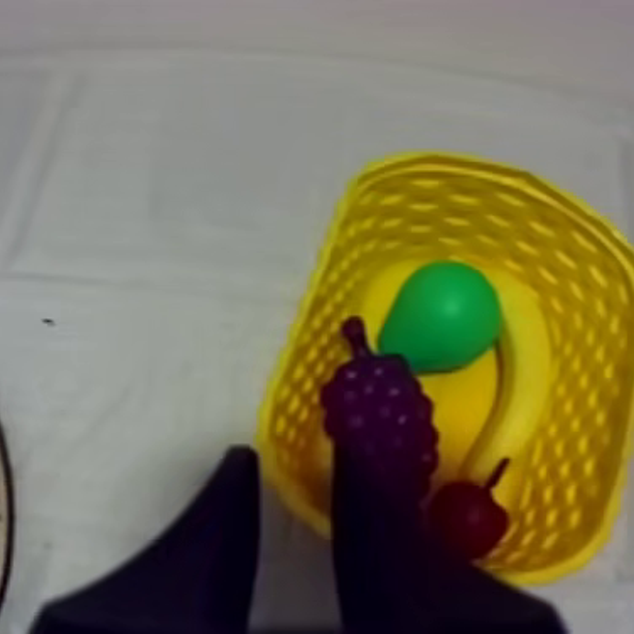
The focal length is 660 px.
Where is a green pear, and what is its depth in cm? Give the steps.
Pixel: (445, 314)
Edge pixels: (397, 297), (494, 345)
Apparent size = √((494 - 397)² + (345 - 297)²) = 108 px
Physical size ≈ 6.3 cm
Depth = focal length · physical size / apparent size = 660 · 6.3 / 108 = 38.5 cm
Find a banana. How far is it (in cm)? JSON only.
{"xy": [520, 363], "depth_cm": 37.5}
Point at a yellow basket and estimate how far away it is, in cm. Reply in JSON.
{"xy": [582, 287], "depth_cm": 36.9}
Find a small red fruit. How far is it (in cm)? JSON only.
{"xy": [466, 510], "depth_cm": 32.3}
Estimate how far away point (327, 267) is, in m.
0.318
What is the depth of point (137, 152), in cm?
45.7
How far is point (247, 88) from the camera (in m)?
0.481
